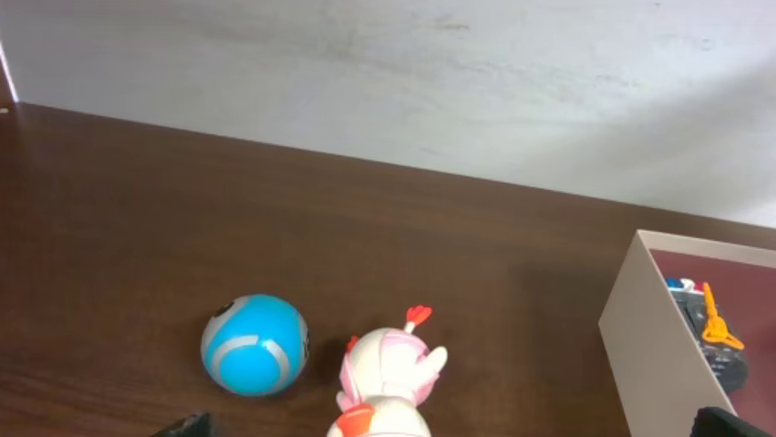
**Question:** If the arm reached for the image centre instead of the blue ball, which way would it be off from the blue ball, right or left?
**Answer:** Right

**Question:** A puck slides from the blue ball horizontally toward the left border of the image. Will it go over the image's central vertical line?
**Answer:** No

